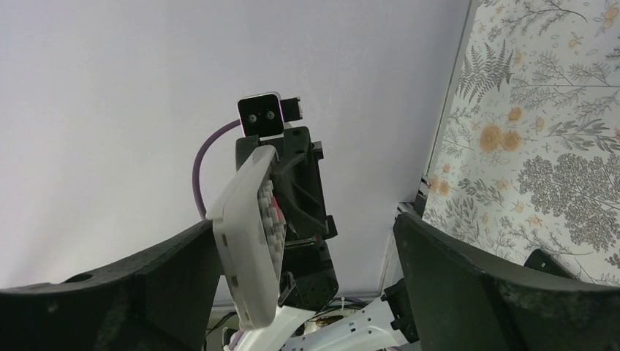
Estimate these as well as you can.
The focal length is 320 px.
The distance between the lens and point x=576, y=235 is 36.6 cm.
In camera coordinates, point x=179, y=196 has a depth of 67.9 cm.
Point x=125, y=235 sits 69.1 cm from the camera.
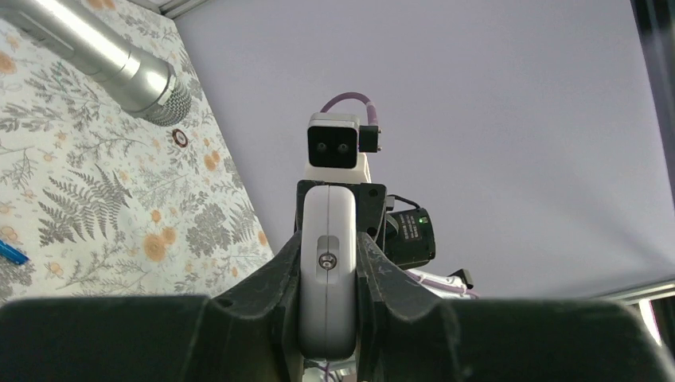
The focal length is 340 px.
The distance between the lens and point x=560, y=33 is 73.3 cm.
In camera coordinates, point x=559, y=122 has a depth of 77.2 cm.
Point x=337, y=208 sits 11.0 cm from the camera.
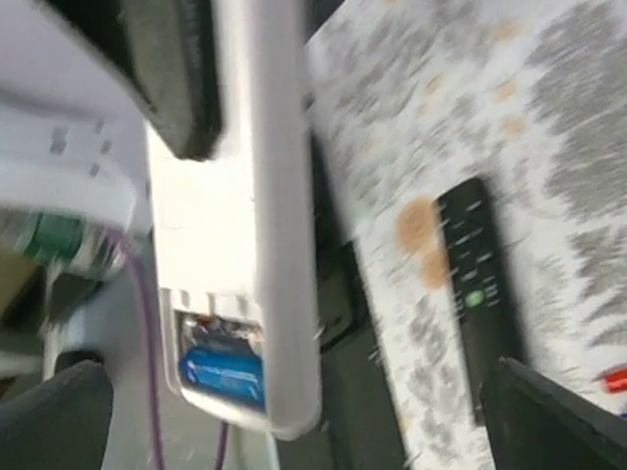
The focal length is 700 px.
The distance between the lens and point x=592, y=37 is 42.3 cm.
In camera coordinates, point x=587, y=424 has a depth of 9.9 cm.
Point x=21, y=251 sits 76.9 cm from the camera.
